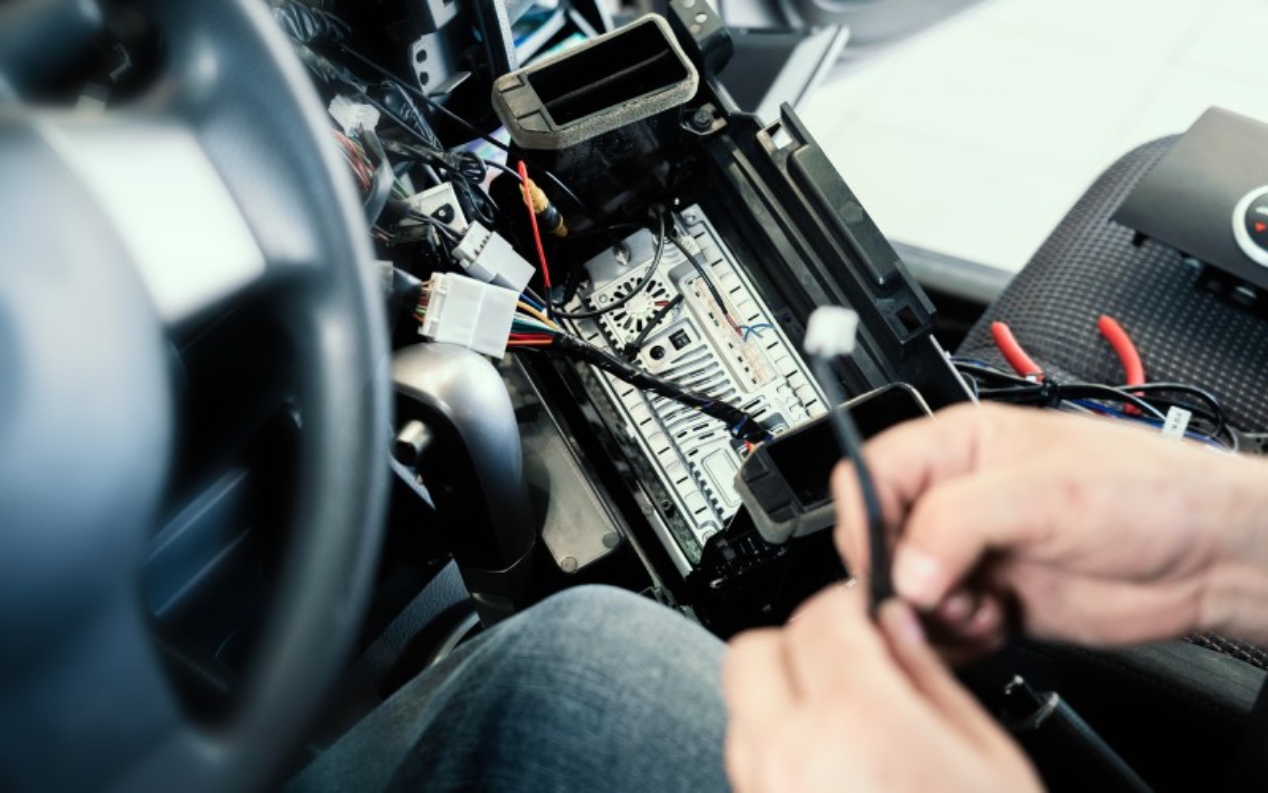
Question: How wide is the red wire at pixel (534, 229), so I know how far to open the claw?
Answer: 3 mm

Question: How wide is the white plastic connector at pixel (468, 313), so I know how far to open the claw?
Answer: 50 mm

Question: How wide is the gear shift lever at pixel (468, 467), so I know how far to open the claw?
Answer: 52 mm

Question: camera to the bundle of wire at pixel (1105, 400) distance pls
Answer: 813 mm

Question: what is distance between the bundle of wire at pixel (1105, 400) and the white plastic connector at pixel (468, 313)
Answer: 377 mm

